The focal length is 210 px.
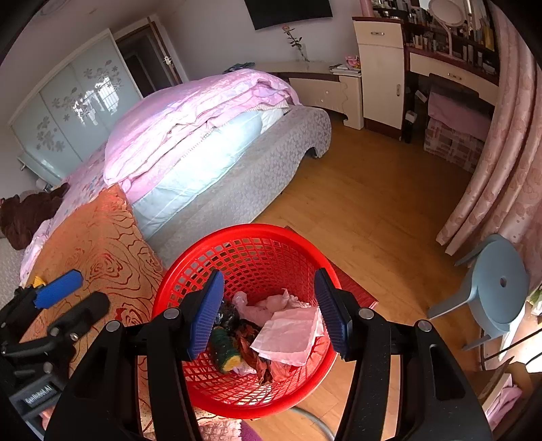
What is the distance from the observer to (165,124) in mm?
627

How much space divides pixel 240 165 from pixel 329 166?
0.511 metres

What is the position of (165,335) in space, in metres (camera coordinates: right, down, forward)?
(-0.037, 0.040, 0.060)

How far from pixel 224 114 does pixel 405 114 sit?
1038 millimetres

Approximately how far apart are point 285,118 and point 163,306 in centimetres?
94.7

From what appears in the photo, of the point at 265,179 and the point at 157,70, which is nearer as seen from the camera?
the point at 265,179

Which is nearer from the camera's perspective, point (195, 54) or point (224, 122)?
point (224, 122)

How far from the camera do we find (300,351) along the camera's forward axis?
170 millimetres

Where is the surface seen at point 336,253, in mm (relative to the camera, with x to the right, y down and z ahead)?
(261, 117, 773)

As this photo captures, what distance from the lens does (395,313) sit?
56.4 centimetres

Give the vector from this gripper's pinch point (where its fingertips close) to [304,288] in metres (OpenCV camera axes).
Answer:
(0.046, 0.051, 0.142)

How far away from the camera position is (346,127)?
128.1 cm

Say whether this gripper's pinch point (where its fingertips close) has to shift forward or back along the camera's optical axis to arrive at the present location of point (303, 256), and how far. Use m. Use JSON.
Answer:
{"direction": "forward", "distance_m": 0.082}

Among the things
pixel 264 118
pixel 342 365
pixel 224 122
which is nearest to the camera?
pixel 342 365

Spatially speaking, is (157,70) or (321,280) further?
(157,70)

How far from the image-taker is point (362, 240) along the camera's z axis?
0.771 meters

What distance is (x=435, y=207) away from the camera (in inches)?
29.20

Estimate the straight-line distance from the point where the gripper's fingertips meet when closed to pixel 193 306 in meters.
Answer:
0.058

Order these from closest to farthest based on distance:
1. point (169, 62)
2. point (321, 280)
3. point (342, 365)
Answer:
point (321, 280) < point (342, 365) < point (169, 62)

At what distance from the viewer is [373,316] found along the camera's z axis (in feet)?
0.230

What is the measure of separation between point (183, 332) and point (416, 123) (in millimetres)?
1538

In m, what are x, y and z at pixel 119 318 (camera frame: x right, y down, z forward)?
(-0.162, 0.103, 0.166)

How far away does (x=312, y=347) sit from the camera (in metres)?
0.179

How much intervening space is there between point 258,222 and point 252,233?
730 millimetres

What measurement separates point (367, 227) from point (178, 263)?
2.512ft

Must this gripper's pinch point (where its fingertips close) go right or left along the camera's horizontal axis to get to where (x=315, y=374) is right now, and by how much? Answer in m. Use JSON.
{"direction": "right", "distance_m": 0.035}

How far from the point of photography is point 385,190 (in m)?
0.882
